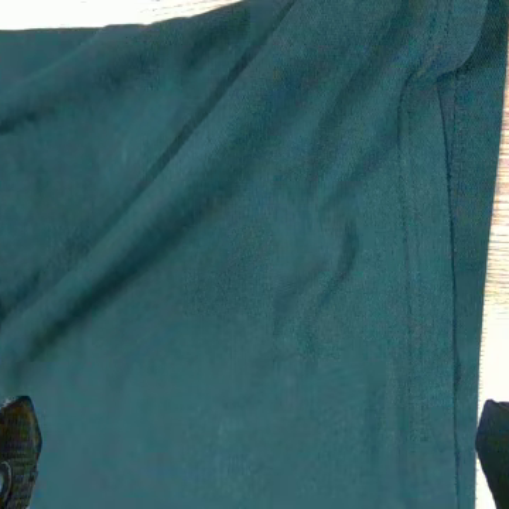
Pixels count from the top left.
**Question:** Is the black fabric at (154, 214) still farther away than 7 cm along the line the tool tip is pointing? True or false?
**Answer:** true

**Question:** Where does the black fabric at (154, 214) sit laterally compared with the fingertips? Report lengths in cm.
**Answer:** left: 6.1 cm

